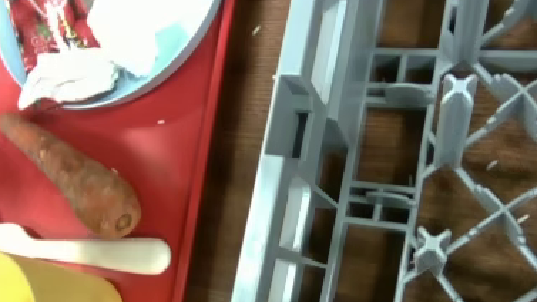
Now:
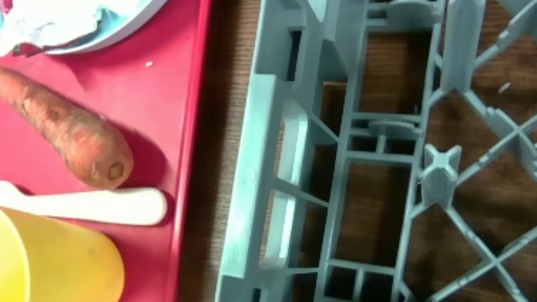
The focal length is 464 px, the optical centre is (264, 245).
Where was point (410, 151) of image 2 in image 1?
[405, 220]
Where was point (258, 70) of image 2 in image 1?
[268, 150]
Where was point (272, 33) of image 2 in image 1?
[282, 115]
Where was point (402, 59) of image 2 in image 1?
[398, 132]
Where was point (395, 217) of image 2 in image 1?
[389, 279]
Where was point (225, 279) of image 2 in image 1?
out of view
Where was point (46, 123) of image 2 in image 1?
[60, 173]
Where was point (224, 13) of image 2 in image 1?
[234, 80]
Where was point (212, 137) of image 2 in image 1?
[218, 194]
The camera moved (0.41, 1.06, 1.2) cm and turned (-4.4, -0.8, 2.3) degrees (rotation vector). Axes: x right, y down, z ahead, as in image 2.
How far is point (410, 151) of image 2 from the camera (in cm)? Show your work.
Same point in image 1: (405, 220)
Lens distortion: small
Without the rotation = (405, 220) rotated by (4.4, 0.8, -2.3) degrees = (411, 178)
Shift in y = 178 - 151 = 27 px
Pixels from centre = 178 - 245 = -67 px
Depth = (focal length · move down - pixels from centre · move ahead) / shift = (464 · 1.06 - (-67) · 1.2) / 27 = (491.84 - (-80.4)) / 27 = 572.24 / 27 = 21.2 cm
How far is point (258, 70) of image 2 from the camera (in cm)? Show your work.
Same point in image 1: (268, 150)
Lens distortion: small
Without the rotation = (268, 150) rotated by (4.4, 0.8, -2.3) degrees = (270, 112)
Shift in y = 112 - 70 = 42 px
Pixels from centre = 112 - 245 = -133 px
Depth = (focal length · move down - pixels from centre · move ahead) / shift = (464 · 1.06 - (-133) · 1.2) / 42 = (491.84 - (-159.6)) / 42 = 651.44 / 42 = 15.5 cm
